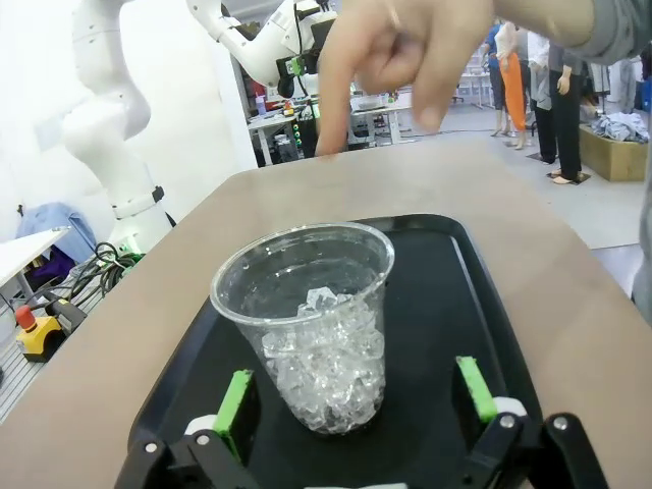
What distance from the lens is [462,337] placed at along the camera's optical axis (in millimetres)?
256

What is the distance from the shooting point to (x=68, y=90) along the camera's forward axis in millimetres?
1596

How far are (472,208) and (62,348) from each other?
0.54m

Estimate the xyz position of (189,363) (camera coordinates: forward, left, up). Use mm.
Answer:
(283, 115, -92)

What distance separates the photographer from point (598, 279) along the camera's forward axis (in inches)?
10.63

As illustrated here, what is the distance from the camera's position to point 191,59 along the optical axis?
59.69 inches

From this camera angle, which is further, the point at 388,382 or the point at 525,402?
the point at 388,382

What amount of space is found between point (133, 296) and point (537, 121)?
365.4 centimetres

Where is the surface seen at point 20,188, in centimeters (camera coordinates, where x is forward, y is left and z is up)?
(192.4, 219.4, 47.0)

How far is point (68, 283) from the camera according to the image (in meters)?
0.76

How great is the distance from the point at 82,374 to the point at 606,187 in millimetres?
3341

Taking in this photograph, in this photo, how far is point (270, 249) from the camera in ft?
0.69

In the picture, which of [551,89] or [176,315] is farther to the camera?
[551,89]

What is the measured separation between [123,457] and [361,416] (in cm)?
17.7

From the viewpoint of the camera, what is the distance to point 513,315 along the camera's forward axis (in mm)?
264

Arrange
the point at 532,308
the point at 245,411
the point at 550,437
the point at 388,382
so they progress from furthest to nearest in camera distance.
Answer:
the point at 532,308, the point at 388,382, the point at 245,411, the point at 550,437

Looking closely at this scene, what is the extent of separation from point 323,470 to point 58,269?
237.1 cm

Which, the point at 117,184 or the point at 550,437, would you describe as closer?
the point at 550,437

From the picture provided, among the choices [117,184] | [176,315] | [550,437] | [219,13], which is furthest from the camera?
[117,184]

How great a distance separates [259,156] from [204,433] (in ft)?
10.41

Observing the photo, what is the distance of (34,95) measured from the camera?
1.59m

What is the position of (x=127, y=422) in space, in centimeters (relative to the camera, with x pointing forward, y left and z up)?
(24.0, 15.9, -13.4)

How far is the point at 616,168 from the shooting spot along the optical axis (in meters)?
2.36
